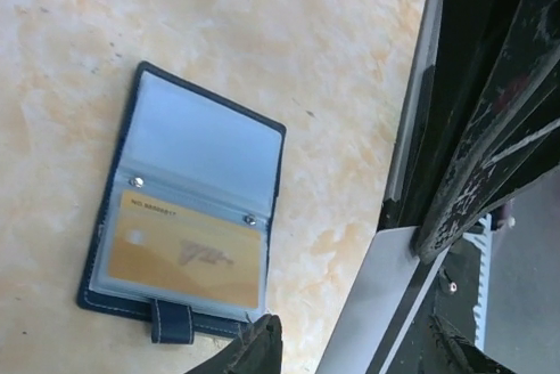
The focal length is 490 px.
Guess how far the orange-yellow credit card is from the lens. Report lengths in cm. Answer in JSON.
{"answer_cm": 27.7}
Which direction and how far sideways to align the fingertips with the orange-yellow credit card (cm)? Answer in JSON. Count right as positive.
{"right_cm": -9.4}
